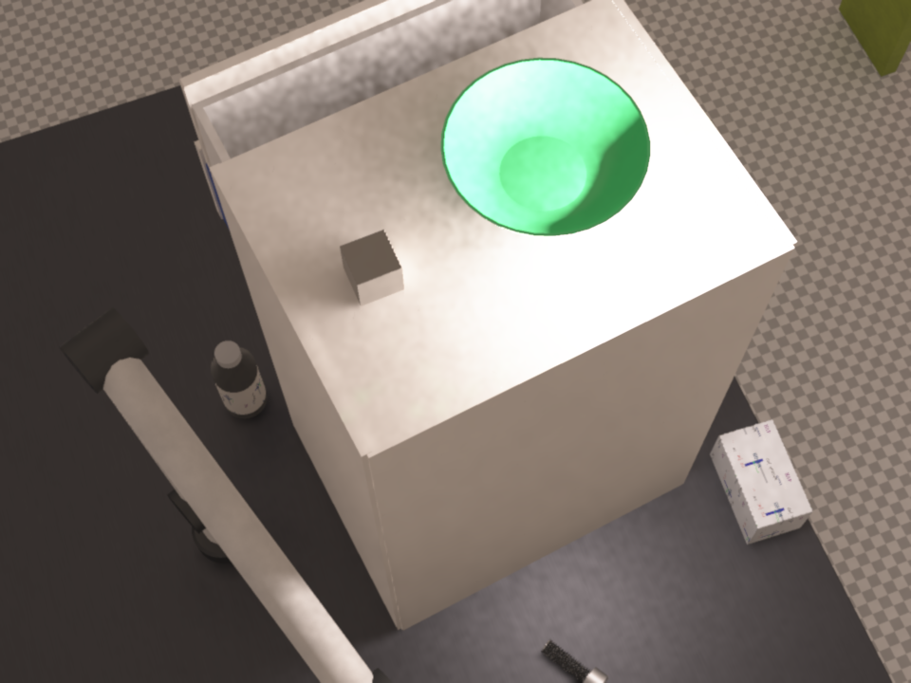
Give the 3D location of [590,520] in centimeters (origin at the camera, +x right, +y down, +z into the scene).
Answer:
(16.0, 21.2, 159.8)

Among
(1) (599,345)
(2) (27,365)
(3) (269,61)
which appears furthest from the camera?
(2) (27,365)

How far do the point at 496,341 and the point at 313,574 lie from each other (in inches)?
25.80

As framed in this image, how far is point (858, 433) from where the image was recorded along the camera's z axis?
2.691 metres

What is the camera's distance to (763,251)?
1.112 meters

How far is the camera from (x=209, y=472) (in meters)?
1.269

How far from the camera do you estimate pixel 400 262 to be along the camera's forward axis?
111.0 centimetres

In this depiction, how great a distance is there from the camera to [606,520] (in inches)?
64.63

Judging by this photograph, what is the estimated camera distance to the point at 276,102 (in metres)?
1.267

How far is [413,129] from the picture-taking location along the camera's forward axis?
1.163m

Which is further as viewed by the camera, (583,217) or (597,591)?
(597,591)

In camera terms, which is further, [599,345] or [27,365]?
[27,365]

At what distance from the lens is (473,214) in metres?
1.128

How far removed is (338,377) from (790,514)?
73.6cm

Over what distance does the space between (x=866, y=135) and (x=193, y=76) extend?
212.4 centimetres

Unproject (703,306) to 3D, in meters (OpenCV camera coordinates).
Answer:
(0.207, -0.029, 1.128)

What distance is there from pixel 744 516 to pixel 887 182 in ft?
5.039

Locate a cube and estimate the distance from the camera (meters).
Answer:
(372, 267), 1.065 meters

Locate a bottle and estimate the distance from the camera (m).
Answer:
(238,380), 1.620 m
